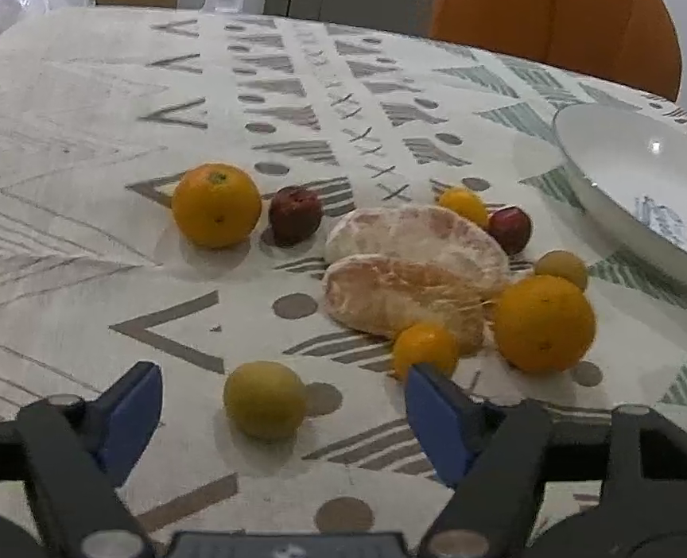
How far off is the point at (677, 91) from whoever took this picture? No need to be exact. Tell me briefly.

Approximately 83 cm.

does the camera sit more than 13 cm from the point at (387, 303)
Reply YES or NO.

YES

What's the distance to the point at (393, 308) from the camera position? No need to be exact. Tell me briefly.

Around 24 cm.

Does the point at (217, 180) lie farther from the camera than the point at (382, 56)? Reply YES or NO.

NO

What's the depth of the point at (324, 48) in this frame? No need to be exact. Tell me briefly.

About 47 cm.

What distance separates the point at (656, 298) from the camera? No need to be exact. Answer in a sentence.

The point at (656, 298) sits about 30 cm away.

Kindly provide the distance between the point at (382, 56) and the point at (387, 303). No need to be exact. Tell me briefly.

~32 cm

